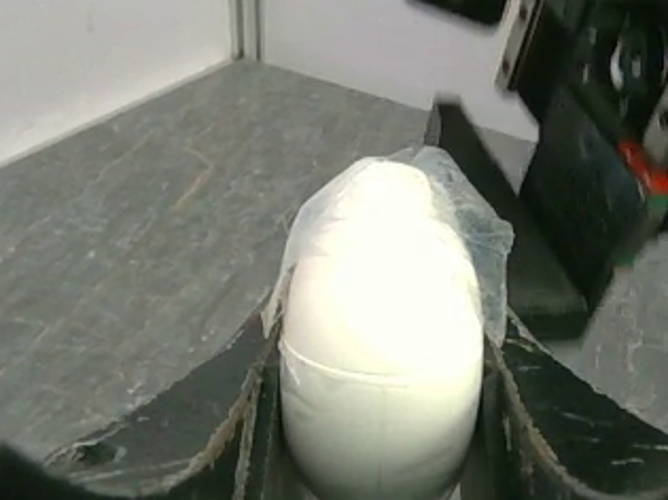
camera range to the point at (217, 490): 6.7 cm.
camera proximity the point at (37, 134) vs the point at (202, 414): The point at (202, 414).
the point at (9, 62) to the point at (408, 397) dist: 73.5 cm.
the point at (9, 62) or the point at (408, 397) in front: The point at (408, 397).
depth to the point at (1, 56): 73.3 cm.
